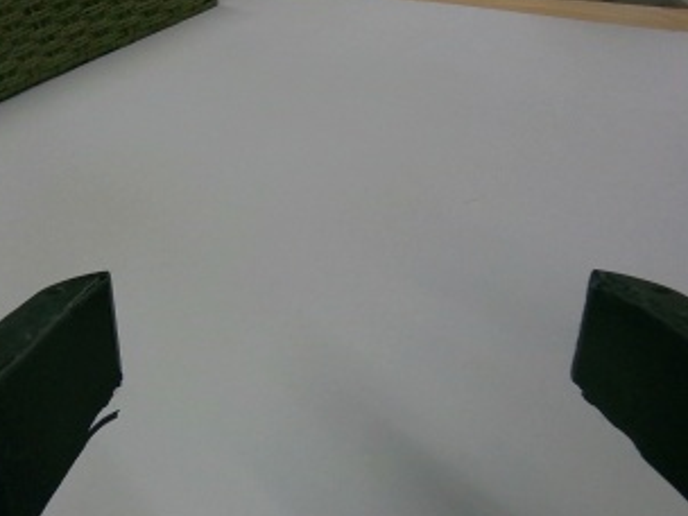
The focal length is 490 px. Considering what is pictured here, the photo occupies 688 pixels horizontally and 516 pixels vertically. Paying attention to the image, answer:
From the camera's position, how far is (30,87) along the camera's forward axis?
41.3 cm

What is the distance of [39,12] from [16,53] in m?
0.040

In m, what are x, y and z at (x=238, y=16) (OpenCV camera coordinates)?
(-0.106, -0.241, 0.481)

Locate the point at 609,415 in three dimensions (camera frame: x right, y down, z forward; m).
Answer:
(0.046, 0.027, 0.090)

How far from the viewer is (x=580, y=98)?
294 mm

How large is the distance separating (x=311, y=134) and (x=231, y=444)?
0.195 m

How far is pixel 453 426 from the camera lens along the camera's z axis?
0.160 metres

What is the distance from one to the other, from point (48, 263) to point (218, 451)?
0.480 feet

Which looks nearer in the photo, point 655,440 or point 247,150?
point 655,440

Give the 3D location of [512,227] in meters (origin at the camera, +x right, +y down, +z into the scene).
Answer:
(0.073, -0.013, 0.223)

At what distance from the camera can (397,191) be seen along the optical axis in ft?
0.820

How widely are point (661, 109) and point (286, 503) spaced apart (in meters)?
0.274

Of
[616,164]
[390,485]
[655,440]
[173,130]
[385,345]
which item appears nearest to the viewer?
[655,440]

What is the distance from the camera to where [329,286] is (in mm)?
207

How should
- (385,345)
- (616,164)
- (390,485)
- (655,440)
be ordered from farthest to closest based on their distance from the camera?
(616,164), (385,345), (390,485), (655,440)

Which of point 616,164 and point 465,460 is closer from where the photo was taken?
point 465,460

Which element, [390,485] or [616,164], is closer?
[390,485]

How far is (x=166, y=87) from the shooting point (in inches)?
14.84

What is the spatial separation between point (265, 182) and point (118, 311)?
4.11 inches

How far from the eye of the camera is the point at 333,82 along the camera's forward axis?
1.140 ft

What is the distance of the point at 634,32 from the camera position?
34.7cm

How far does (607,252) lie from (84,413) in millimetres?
198

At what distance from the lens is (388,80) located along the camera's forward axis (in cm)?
33.9
